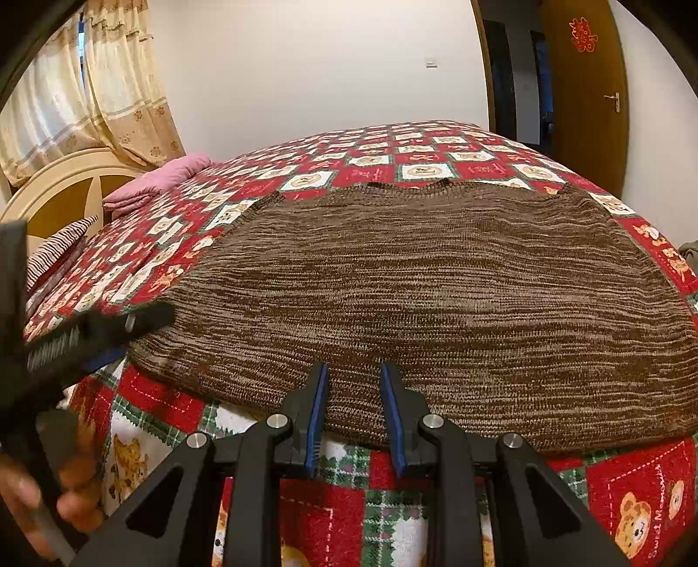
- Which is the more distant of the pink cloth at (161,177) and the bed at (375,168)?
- The pink cloth.
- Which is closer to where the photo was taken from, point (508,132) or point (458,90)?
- Point (458,90).
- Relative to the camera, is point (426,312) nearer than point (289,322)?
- Yep.
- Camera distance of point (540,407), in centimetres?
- 8.4 centimeters.
